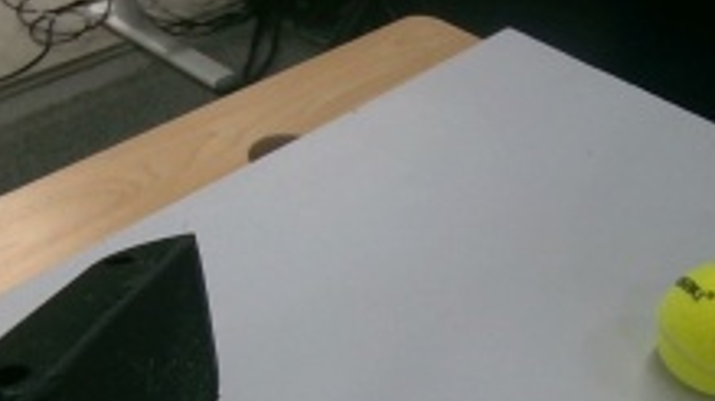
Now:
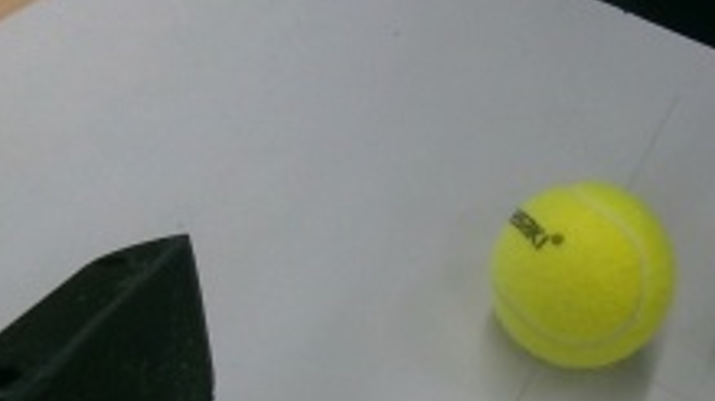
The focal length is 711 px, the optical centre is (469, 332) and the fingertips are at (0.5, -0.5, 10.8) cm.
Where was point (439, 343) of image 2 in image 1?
[611, 369]
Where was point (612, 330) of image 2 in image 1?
out of view
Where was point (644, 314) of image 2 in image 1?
out of view
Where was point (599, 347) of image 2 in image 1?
out of view
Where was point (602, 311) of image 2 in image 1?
out of view
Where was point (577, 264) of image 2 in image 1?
out of view
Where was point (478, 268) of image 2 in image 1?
[647, 321]
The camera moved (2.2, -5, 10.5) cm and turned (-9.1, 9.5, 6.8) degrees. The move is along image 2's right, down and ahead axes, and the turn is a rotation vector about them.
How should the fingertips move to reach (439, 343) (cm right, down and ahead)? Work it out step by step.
In image 1: (611, 369)
Lens distortion: small
With the camera's turn undone = (611, 369) rotated by (9.1, -9.5, -6.8) degrees = (488, 246)
Disparity in y = 246 - 343 = -97 px
Pixels from centre = 246 - 332 = -86 px
Depth = (focal length * move down - pixels from centre * move ahead) / disparity = (711 * (-5) - (-86) * 10.5) / (-97) = (-3555 - (-903)) / (-97) = -2652 / (-97) = 27.3 cm
Right of the camera = (x - centre x) * depth / focal length = (439 - 469) * 27.3 / 711 = -1.2 cm
Down from the camera = (y - centre y) * depth / focal length = (343 - 332) * 27.3 / 711 = 0.4 cm
Offset = (right, down, depth) - fingertips = (-1.2, 0.4, 27.3) - (0.5, -0.5, 10.8) = (-1.7, 0.9, 16.5) cm
If I closed now, would that point be between the fingertips? no
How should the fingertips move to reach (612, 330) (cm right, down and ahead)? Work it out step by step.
In image 1: out of view, so can't triangulate
Depth by eye: about 23.8 cm
Right of the camera = (x - centre x) * depth / focal length = (612 - 469) * 23.8 / 711 = 4.8 cm
Down from the camera = (y - centre y) * depth / focal length = (330 - 332) * 23.8 / 711 = -0.1 cm
Offset = (right, down, depth) - fingertips = (4.8, -0.1, 23.8) - (0.5, -0.5, 10.8) = (4.3, 0.4, 13.0) cm
If I closed now, would that point be between the fingertips? no
